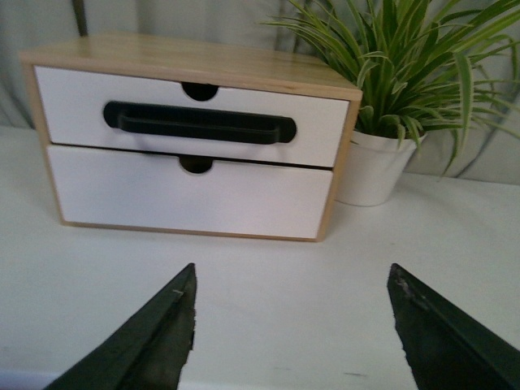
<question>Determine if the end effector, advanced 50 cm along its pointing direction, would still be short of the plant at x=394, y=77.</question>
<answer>No.</answer>
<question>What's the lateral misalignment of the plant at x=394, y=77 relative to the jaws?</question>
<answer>17.0 cm right, approximately.</answer>
